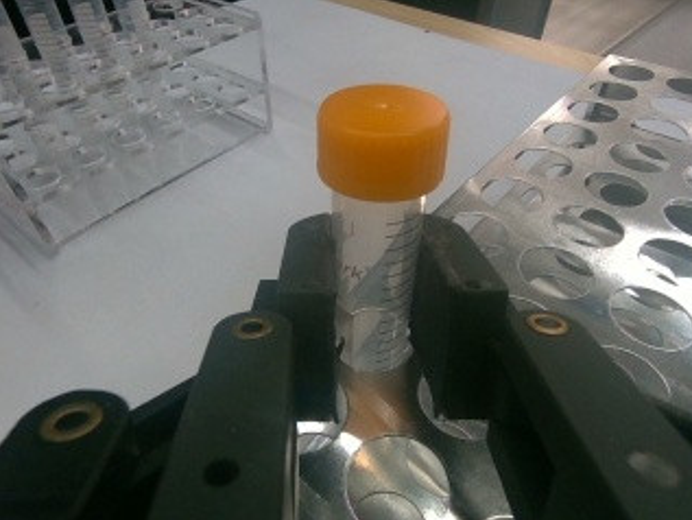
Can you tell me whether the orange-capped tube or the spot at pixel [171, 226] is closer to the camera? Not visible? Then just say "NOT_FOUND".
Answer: The orange-capped tube
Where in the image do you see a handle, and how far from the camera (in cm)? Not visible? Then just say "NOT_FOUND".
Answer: NOT_FOUND
